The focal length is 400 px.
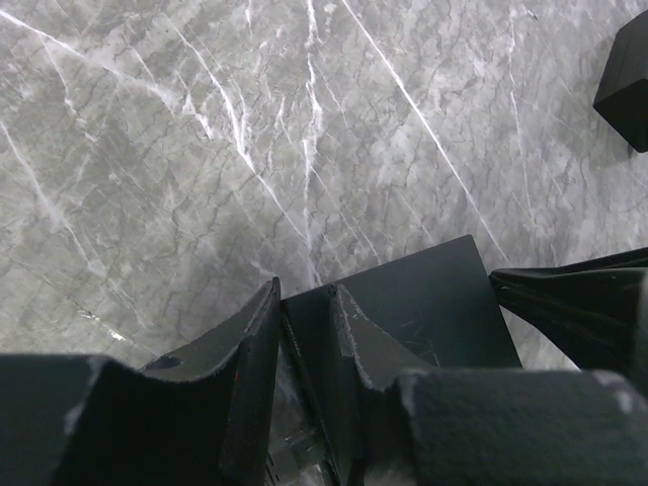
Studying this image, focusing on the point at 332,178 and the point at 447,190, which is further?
the point at 447,190

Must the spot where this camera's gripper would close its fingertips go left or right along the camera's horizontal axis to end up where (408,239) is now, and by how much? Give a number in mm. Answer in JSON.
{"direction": "right", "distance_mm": 50}

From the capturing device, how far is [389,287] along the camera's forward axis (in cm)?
16.7

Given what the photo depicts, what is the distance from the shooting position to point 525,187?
0.25 meters

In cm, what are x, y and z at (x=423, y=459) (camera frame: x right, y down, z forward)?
(0.8, 1.8, 3.3)

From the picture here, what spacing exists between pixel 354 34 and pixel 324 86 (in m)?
0.04

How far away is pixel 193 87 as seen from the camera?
179 millimetres

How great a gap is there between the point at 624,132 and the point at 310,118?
259 mm

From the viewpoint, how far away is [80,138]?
0.510ft

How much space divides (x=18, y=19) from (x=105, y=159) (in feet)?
0.21

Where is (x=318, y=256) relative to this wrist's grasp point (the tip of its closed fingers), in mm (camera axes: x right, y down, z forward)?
(4, -13, 34)

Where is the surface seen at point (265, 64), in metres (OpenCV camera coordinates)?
(-0.028, -0.090, 0.196)

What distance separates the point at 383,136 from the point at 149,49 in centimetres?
12.0

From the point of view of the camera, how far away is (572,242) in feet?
0.83

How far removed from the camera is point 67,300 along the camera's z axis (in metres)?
0.14

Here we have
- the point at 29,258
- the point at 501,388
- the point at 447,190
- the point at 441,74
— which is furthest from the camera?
the point at 441,74

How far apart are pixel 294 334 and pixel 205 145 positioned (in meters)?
0.09

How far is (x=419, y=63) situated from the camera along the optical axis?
23.8cm

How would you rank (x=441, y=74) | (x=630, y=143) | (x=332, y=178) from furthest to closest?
(x=630, y=143) → (x=441, y=74) → (x=332, y=178)

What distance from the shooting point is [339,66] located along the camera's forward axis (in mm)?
213

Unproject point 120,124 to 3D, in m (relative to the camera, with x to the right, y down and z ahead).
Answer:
(-0.083, -0.050, 0.163)

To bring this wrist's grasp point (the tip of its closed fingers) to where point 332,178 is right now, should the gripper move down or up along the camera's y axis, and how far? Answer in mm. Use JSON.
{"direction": "up", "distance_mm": 51}

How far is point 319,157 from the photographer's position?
0.20 metres

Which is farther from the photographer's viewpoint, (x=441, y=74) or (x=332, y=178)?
(x=441, y=74)

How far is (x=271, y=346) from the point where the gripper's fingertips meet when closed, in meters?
0.03

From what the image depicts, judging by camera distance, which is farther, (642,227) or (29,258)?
(642,227)

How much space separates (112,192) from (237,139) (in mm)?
58
